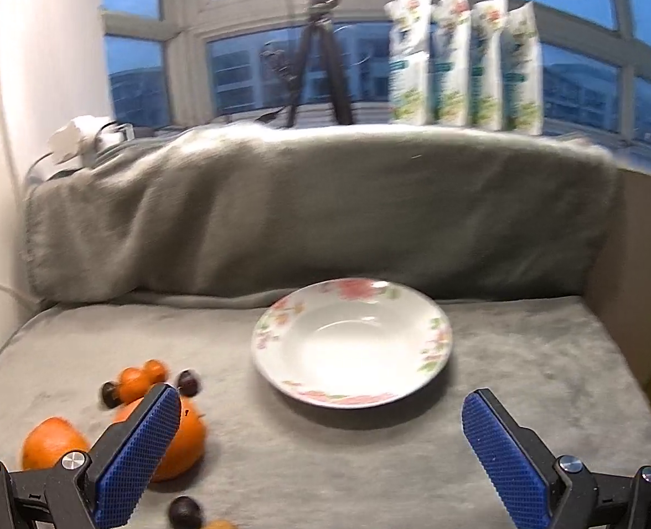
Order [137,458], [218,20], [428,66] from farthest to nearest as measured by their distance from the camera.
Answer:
[218,20] > [428,66] > [137,458]

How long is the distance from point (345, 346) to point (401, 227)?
0.138 meters

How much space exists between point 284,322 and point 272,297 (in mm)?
75

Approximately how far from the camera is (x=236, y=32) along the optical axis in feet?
2.919

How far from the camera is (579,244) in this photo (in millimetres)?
334

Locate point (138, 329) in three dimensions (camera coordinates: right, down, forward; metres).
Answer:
(-0.232, 0.077, 0.371)

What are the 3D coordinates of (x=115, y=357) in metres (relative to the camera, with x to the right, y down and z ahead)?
(-0.241, 0.102, 0.328)

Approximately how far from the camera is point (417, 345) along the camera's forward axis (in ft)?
0.996

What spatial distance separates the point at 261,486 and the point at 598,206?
1.484ft

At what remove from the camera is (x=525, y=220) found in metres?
0.336

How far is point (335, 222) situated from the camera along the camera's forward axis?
35.9cm

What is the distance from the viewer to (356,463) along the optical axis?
21.6cm

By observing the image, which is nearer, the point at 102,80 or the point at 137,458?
the point at 137,458

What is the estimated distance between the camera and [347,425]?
0.248 m

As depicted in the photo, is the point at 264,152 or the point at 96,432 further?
the point at 264,152

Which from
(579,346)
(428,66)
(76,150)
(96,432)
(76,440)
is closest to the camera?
(76,440)

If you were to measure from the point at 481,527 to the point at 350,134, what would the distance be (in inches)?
13.98

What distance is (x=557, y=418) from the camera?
0.220m

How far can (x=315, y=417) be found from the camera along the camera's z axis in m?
0.258

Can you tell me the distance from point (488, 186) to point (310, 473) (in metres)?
0.318

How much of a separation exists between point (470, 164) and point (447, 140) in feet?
0.113

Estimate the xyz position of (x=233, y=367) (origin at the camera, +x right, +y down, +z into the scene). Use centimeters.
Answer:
(-9.1, 10.0, 31.6)

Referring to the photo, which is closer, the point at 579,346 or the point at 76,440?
the point at 76,440
